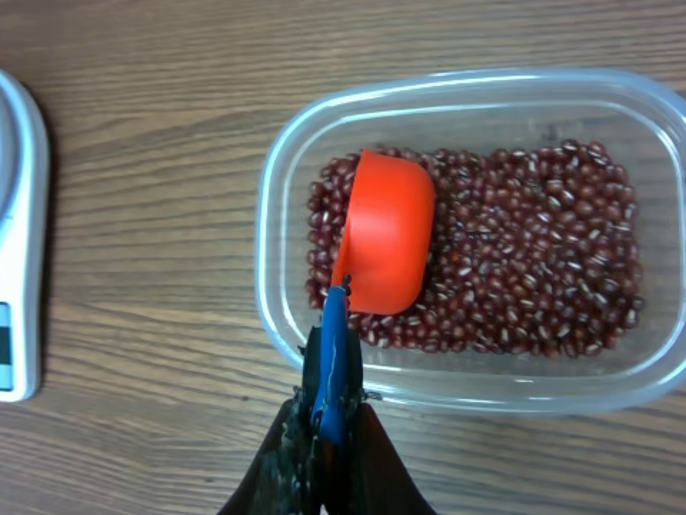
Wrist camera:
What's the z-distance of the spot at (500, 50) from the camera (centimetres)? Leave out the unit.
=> 23.8
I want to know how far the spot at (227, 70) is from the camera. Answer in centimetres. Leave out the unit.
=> 27.9
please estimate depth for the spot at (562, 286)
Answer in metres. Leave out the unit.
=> 0.193
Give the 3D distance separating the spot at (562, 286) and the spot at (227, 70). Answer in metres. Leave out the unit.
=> 0.222
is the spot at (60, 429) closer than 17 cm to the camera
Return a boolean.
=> False
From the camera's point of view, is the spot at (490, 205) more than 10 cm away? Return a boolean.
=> True
